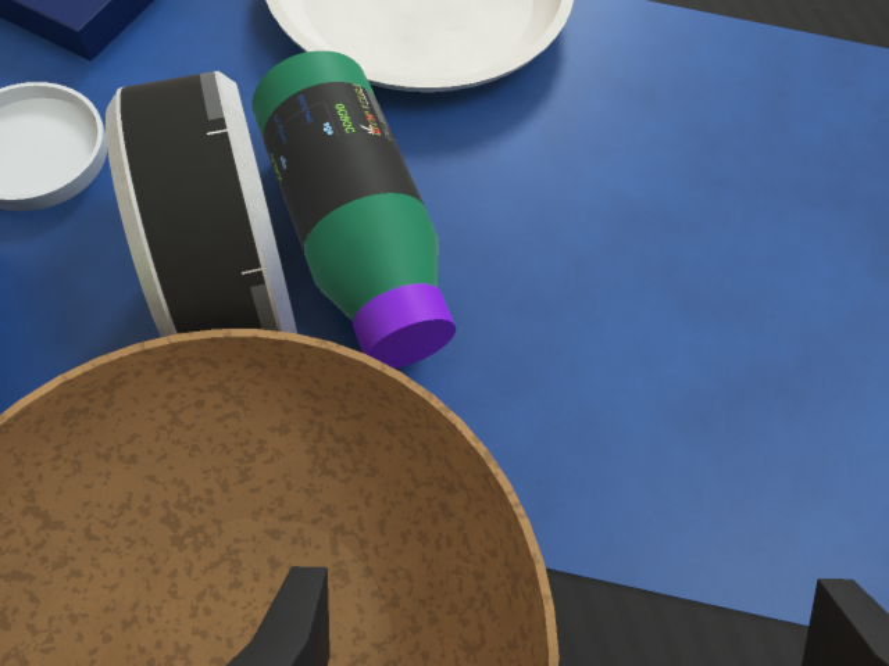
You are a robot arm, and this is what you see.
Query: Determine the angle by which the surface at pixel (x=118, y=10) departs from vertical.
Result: 0°
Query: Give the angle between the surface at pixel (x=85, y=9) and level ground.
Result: 0°
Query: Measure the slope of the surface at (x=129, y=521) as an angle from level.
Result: 42°
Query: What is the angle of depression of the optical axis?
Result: 64°
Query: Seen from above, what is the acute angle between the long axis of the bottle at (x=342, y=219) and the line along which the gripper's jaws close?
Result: 67°
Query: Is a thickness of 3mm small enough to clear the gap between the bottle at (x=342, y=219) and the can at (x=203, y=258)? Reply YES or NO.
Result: YES
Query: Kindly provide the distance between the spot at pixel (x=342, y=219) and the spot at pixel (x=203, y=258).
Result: 56mm
